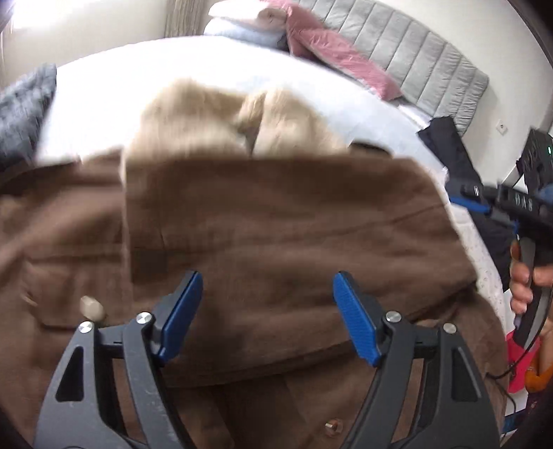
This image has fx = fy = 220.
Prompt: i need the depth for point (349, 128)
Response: 14.2in.

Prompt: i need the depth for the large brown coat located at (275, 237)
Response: 5.6in.

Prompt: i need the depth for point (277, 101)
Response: 8.5in.

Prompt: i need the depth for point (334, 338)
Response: 4.4in.

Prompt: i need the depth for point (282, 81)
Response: 18.0in.

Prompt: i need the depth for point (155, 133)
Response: 5.9in.

